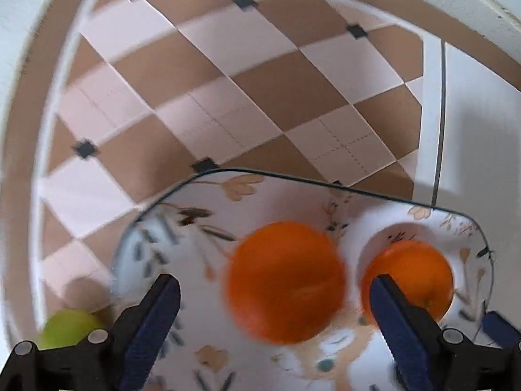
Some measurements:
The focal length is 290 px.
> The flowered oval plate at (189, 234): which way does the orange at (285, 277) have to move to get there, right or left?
left
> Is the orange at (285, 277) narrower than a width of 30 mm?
no
